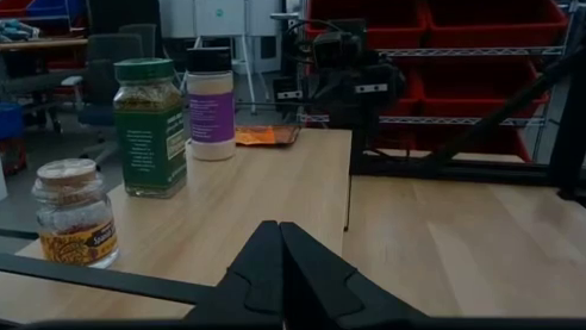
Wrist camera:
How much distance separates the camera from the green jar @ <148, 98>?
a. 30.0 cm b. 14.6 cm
a
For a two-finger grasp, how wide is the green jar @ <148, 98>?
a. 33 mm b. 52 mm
b
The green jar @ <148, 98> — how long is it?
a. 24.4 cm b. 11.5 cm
b
